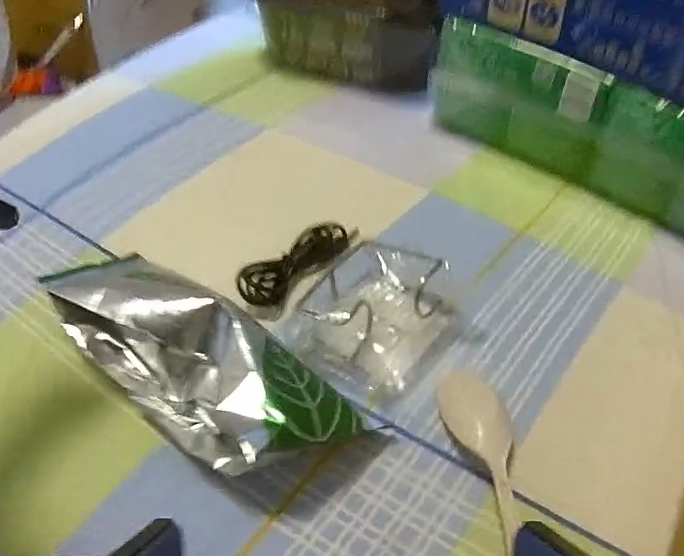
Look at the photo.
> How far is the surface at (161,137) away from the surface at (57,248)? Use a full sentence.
From the surface at (161,137) to the surface at (57,248) it is 138 millimeters.
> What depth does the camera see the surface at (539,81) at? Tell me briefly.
The surface at (539,81) is at a depth of 413 millimeters.
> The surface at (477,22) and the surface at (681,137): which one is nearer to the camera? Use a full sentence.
In the comparison between the surface at (477,22) and the surface at (681,137), the closer to the camera is the surface at (681,137).
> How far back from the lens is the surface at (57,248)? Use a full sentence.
The z-distance from the camera to the surface at (57,248) is 392 millimeters.
